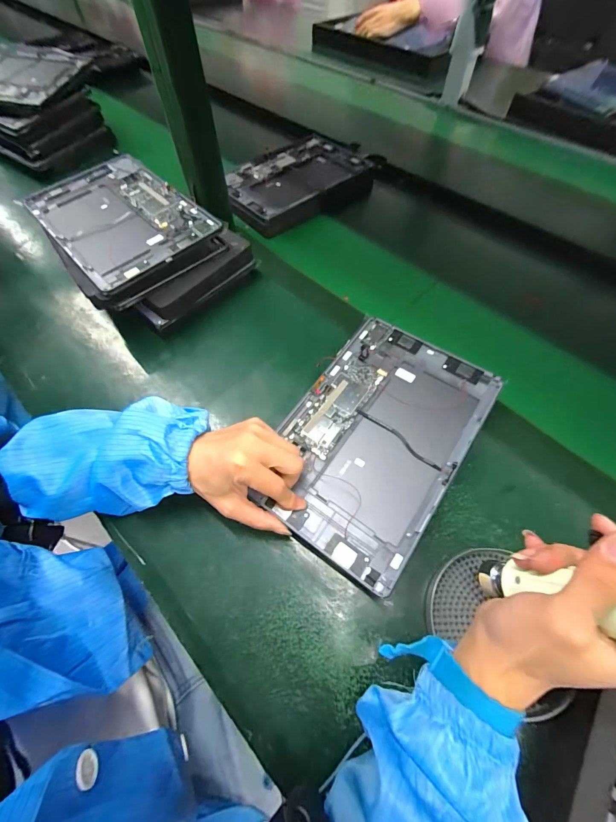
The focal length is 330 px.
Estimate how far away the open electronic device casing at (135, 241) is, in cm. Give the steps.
Endpoints: (81, 291), (209, 213)
Physical span ≈ 20.4 cm
Span in the image = √((209 - 81)² + (291 - 213)²) = 150 px
Depth = focal length × physical span / span in the image = 330 × 20.4 / 150 = 44.9 cm
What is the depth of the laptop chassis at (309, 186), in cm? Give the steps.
Endpoints: (233, 213), (365, 156)
Physical span ≈ 26.2 cm
Span in the image = √((365 - 233)² + (213 - 156)²) = 144 px
Depth = focal length × physical span / span in the image = 330 × 26.2 / 144 = 60.0 cm
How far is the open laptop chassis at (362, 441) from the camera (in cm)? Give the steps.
Endpoints: (426, 342), (313, 550)
Physical span ≈ 24.1 cm
Span in the image = √((426 - 313)² + (550 - 342)²) = 237 px
Depth = focal length × physical span / span in the image = 330 × 24.1 / 237 = 33.6 cm
